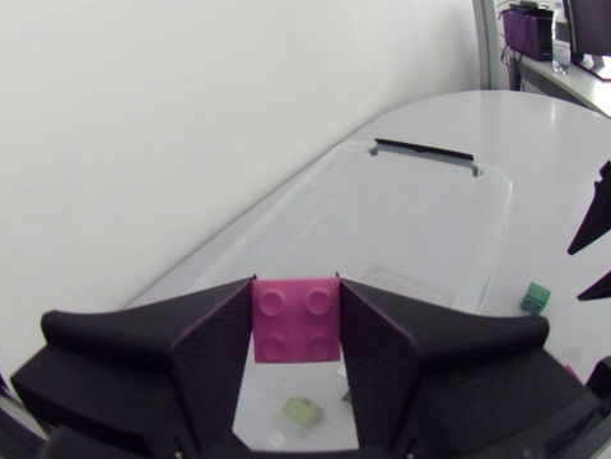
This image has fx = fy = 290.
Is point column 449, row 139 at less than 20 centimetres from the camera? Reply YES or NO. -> NO
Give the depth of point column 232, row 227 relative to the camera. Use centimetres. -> 55.2 centimetres
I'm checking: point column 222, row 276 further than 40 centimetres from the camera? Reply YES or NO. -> NO
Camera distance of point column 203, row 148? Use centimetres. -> 47.2 centimetres
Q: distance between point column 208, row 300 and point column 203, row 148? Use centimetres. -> 46.1 centimetres
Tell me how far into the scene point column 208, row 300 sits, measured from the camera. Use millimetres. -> 69 millimetres
